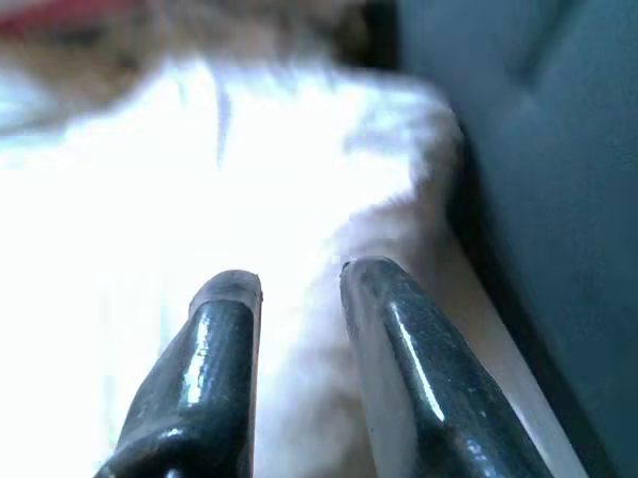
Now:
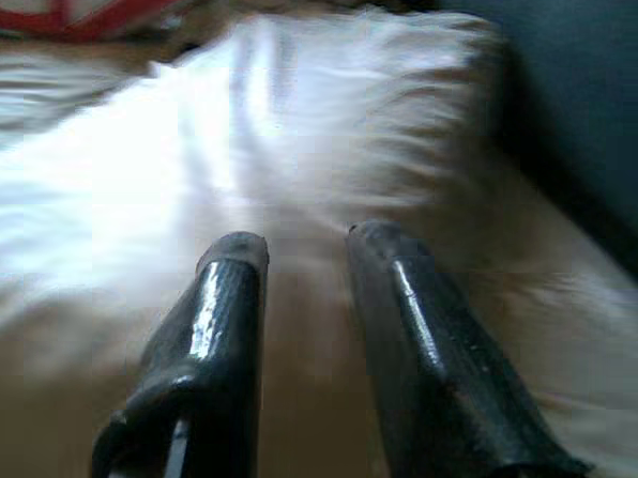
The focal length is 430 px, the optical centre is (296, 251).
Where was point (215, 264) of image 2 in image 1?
on the gripper
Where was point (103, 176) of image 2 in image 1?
[11, 324]
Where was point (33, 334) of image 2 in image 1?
out of view
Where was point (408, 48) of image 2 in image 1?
[370, 103]
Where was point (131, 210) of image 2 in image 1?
[41, 404]
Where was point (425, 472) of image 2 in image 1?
on the gripper
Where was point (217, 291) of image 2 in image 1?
on the gripper
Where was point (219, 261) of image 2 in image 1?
on the gripper
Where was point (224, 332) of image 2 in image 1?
on the gripper
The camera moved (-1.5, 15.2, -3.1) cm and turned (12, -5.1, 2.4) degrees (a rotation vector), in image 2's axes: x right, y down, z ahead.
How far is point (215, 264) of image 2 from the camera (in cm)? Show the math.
Match in image 1: it moves with the camera, so can't triangulate
Estimated depth ≈ 7.4 cm
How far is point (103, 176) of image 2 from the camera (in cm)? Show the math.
Match in image 1: (11, 324)
Lens distortion: small
Without the rotation = (11, 324) rotated by (-12, 5.1, -2.4) degrees = (53, 426)
Shift in y = 426 - 176 = 250 px
Pixels from centre = 426 - 251 = 175 px
Depth = (focal length · move down - pixels from centre · move ahead) / shift = (430 · 15.2 - 175 · (-3.1)) / 250 = (6536 - (-542.5)) / 250 = 7078.5 / 250 = 28.3 cm
